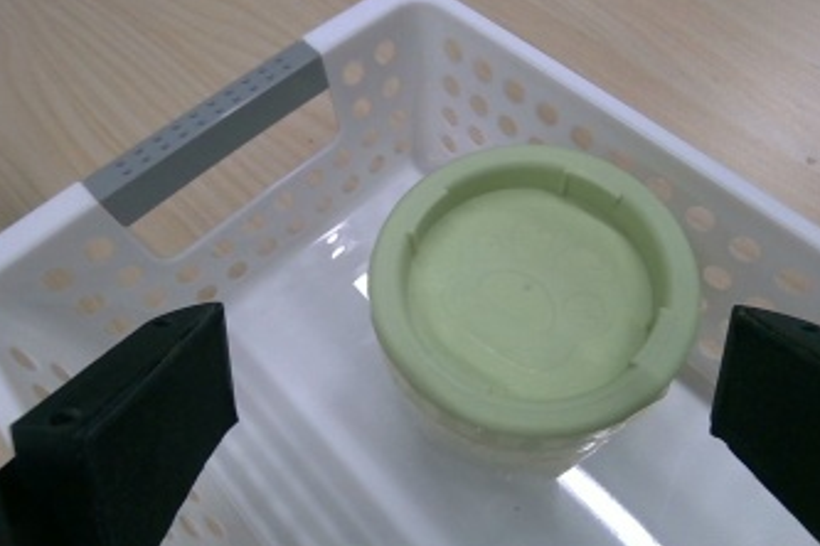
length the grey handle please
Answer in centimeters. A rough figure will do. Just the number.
8
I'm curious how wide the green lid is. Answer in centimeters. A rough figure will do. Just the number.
8
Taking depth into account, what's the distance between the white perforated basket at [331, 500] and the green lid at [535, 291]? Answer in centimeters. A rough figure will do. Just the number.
10
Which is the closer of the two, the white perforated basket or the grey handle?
grey handle
